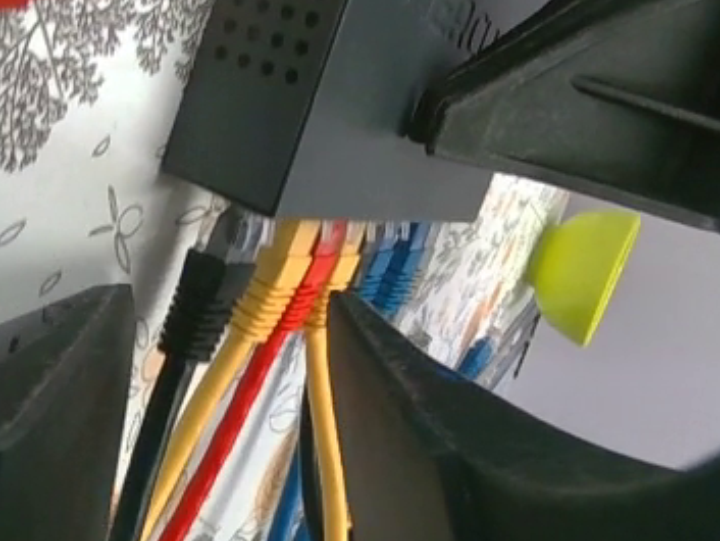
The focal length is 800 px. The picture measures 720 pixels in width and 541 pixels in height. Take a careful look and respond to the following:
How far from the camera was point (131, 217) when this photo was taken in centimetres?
14.2

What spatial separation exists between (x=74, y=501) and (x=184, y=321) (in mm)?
62

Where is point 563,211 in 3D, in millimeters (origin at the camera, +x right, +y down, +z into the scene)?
(170, -52, 711)

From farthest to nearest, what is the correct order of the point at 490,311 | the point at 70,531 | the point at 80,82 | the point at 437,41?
1. the point at 490,311
2. the point at 437,41
3. the point at 80,82
4. the point at 70,531

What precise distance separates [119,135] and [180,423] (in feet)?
0.262

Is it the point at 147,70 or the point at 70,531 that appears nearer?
the point at 70,531

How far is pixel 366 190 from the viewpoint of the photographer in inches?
6.82

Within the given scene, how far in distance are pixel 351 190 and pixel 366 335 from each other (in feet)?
0.183

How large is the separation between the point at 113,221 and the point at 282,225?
4.4 cm

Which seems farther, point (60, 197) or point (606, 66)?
point (606, 66)

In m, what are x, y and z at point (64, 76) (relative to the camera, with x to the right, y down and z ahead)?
(-0.043, -0.028, 0.111)

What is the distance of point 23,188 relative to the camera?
11.3 centimetres

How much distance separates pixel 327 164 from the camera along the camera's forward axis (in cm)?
15.0

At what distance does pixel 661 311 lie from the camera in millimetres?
765

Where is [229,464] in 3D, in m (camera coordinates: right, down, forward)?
(-0.039, 0.057, 0.236)

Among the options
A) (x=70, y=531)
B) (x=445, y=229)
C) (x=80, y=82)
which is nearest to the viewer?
(x=70, y=531)

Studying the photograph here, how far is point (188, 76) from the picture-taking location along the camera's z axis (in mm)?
140

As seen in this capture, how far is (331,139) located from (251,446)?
130 mm

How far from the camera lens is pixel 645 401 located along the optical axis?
31.34 inches

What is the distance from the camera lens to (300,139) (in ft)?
0.445

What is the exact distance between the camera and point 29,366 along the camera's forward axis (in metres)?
0.097

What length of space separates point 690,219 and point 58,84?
0.500ft

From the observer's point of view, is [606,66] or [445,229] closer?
[606,66]
